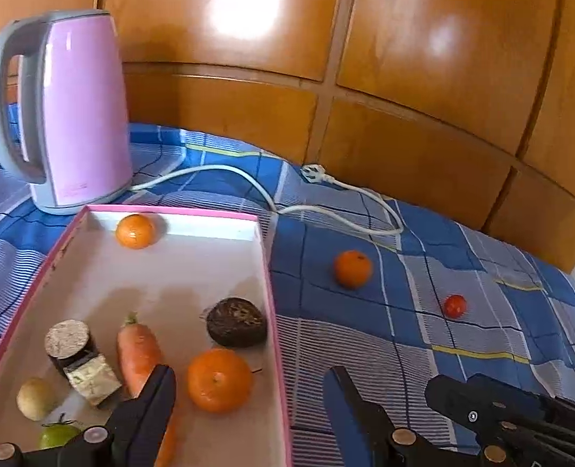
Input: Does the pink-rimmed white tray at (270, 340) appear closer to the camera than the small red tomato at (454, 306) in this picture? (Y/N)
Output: Y
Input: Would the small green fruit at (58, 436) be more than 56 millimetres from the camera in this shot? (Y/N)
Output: Y
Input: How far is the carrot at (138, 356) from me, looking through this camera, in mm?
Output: 171 millimetres
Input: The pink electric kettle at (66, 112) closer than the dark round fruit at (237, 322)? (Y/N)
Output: N
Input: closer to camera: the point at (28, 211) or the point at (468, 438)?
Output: the point at (468, 438)
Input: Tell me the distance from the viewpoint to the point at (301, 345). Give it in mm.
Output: 251 millimetres
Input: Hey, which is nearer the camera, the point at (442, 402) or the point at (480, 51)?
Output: the point at (442, 402)
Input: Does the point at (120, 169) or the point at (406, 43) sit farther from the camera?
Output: the point at (406, 43)
